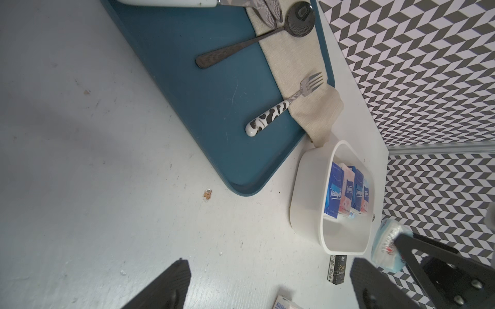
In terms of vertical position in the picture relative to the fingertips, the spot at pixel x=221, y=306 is further down.
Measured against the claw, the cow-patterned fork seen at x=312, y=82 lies right.
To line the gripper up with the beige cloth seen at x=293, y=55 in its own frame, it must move 10.6 cm up.
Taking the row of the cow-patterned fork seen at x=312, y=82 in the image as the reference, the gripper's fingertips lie below it.
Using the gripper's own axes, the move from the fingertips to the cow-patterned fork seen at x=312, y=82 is 9.1 cm to the right, 7.0 cm up and 26.1 cm forward.
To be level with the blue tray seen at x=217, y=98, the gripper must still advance 14.0 cm.
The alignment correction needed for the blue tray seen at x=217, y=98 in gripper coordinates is 4.6 cm to the left and 6.1 cm up.
